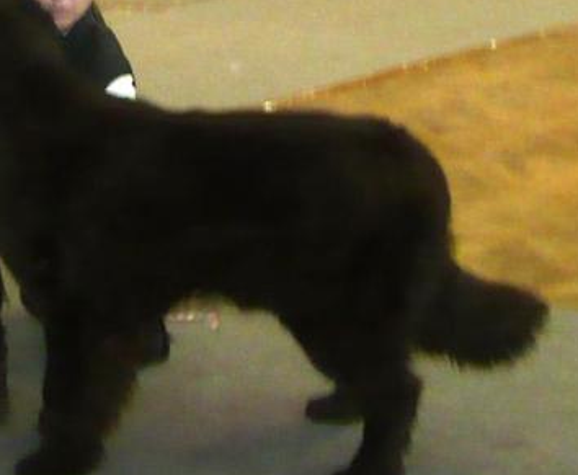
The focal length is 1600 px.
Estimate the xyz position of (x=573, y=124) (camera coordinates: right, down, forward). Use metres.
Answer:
(1.12, -0.44, 6.32)

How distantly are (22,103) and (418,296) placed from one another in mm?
857

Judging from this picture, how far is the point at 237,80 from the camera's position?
6980 millimetres

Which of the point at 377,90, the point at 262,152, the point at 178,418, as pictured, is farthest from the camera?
the point at 377,90

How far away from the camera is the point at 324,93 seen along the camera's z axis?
6691mm

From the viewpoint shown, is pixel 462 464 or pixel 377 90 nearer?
pixel 462 464

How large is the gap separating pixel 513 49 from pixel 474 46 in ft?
0.62

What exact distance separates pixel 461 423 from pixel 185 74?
153 inches

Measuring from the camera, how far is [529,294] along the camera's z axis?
3.40 m

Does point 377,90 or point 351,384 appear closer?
point 351,384

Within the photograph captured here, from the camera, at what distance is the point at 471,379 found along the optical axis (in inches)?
149

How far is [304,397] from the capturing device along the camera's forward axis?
369 cm

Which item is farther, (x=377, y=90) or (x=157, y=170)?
(x=377, y=90)

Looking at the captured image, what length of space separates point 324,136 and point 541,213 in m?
2.25

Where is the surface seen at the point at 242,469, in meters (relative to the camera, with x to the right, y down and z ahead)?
(-0.10, 0.48, 3.32)

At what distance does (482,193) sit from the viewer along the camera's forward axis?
17.5ft

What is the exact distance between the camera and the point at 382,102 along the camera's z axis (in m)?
6.57

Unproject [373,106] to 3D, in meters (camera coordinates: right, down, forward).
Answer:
(0.34, -0.53, 6.49)

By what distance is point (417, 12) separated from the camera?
8794 millimetres

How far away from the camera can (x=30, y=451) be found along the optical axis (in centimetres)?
341

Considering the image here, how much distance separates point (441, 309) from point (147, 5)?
6005 millimetres

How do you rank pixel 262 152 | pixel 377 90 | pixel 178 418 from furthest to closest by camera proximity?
pixel 377 90 → pixel 178 418 → pixel 262 152

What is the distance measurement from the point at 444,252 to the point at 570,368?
86 centimetres
